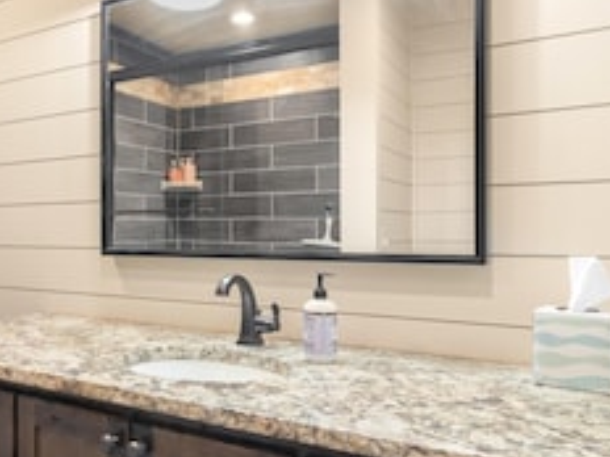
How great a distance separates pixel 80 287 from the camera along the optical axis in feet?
7.08

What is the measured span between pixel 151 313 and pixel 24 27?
1.15 m

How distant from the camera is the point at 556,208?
156 centimetres

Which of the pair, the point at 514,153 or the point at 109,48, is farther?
the point at 109,48

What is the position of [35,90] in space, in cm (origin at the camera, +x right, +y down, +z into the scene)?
(-97, -49, 224)

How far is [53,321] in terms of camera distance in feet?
6.67

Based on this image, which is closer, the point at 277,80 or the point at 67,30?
the point at 277,80

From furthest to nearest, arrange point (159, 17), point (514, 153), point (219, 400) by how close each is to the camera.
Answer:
point (159, 17)
point (514, 153)
point (219, 400)

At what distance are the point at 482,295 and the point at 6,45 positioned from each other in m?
1.83

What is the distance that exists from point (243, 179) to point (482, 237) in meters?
0.64

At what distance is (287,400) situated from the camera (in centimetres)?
118

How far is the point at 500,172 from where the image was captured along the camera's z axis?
5.27ft

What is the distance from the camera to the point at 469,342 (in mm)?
1628

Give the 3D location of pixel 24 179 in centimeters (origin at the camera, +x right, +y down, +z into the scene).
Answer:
(-102, -18, 227)

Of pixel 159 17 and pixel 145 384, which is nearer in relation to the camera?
pixel 145 384

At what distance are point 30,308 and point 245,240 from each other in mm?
925

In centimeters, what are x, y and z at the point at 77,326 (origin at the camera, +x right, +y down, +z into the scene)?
(-70, 30, 194)

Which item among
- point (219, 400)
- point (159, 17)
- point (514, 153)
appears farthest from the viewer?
point (159, 17)

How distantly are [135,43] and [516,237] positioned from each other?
1238 mm

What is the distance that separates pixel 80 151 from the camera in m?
2.15

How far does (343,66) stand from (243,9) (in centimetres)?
36

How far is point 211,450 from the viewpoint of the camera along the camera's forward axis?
3.77ft

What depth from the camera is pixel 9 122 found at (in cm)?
230
